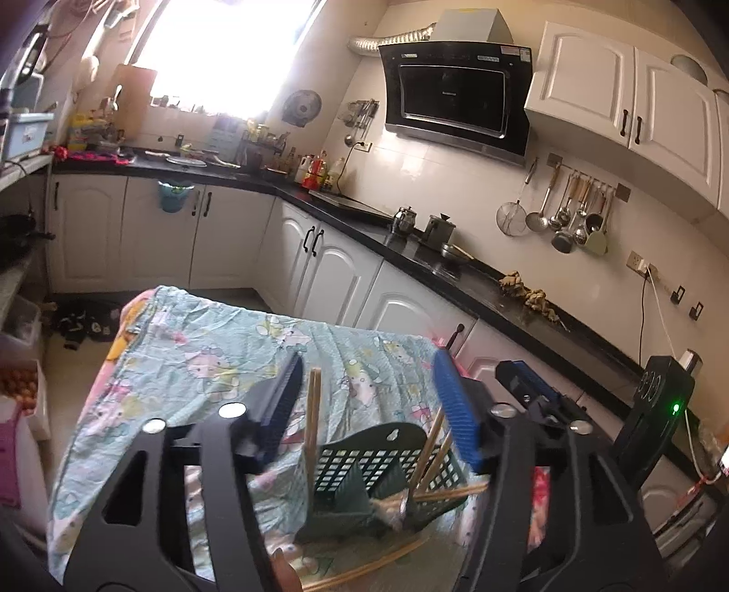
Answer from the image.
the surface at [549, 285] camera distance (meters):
1.05
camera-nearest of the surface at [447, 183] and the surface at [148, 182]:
surface at [148, 182]
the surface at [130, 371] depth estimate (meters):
0.31
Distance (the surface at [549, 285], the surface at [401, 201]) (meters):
0.94
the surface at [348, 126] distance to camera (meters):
1.82
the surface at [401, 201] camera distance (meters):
1.56
